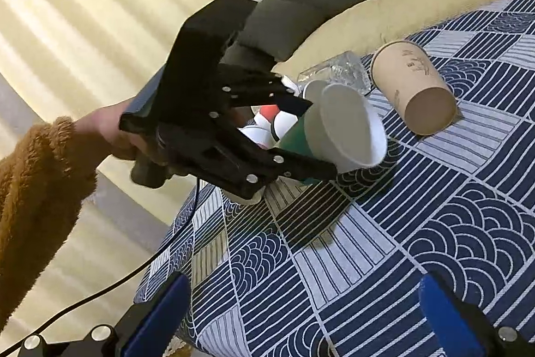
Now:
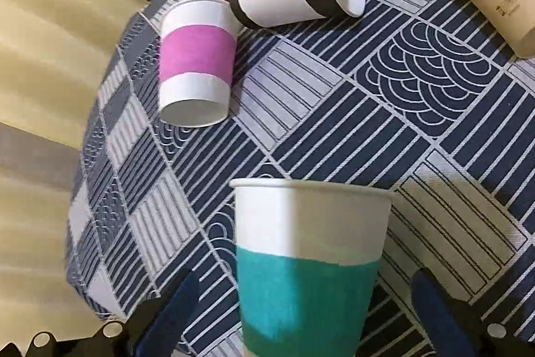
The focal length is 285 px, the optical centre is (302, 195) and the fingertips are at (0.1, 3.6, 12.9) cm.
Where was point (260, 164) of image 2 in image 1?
[269, 223]
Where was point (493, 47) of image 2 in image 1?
[409, 133]
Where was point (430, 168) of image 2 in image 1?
[347, 215]
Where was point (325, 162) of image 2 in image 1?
[297, 220]
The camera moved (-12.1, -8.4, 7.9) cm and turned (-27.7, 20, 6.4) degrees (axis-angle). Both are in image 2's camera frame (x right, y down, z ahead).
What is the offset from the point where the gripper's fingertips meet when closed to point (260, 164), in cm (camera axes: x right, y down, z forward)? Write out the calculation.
Same point in image 1: (269, 223)
Lens distortion: small
With the camera's turn undone = (269, 223) rotated by (27.7, -20, -6.4) degrees = (146, 84)
Shift in x = 146 − 260 = -114 px
Pixels from centre = 146 − 302 = -156 px
Depth = (focal length × move right − pixels from centre × move ahead) / shift = (285 × (-12.1) − (-156) × 7.9) / (-114) = (-3448.5 − (-1232.4)) / (-114) = -2216.1 / (-114) = 19.4 cm
Right of the camera = (x − centre x) × depth / focal length = (260 − 302) × 19.4 / 285 = -2.9 cm
Down from the camera = (y − centre y) × depth / focal length = (164 − 195) × 19.4 / 285 = -2.1 cm
From the fingertips = (right, down, depth) − fingertips = (-2.9, -2.1, 19.4) − (0.1, 3.6, 12.9) = (-3.0, -5.7, 6.5) cm
If I closed now, would that point be between the fingertips? no
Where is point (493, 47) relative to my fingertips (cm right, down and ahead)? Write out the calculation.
Same point in image 1: (409, 133)
Lens distortion: too large to triangulate
Estimated depth ≈ 13.8 cm
Right of the camera ≈ 12.7 cm
Down from the camera ≈ -9.9 cm
From the fingertips = (right, down, depth) − fingertips = (12.7, -9.9, 13.8) − (0.1, 3.6, 12.9) = (12.6, -13.5, 0.9) cm
If I closed now, would that point be between the fingertips? no
